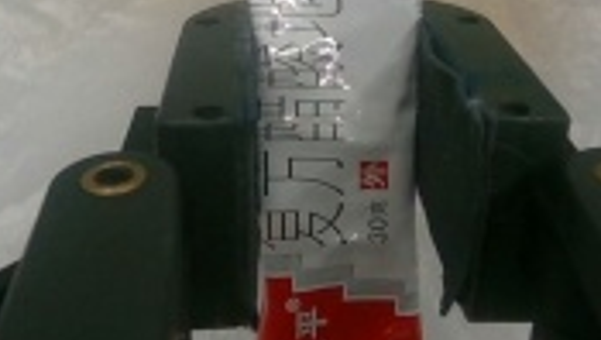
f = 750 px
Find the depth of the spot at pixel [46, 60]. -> 6.3 inches.
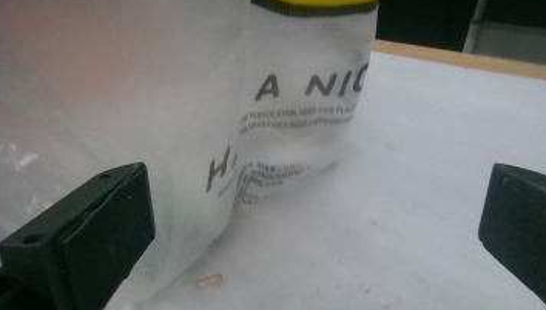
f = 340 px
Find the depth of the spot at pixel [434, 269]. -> 6.5 inches.
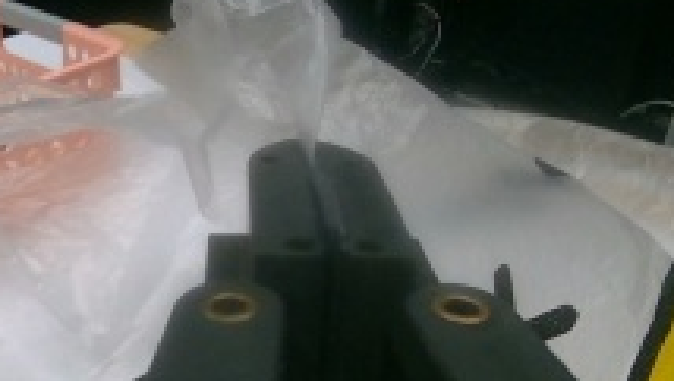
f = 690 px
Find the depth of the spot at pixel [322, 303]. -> 3.2 inches.
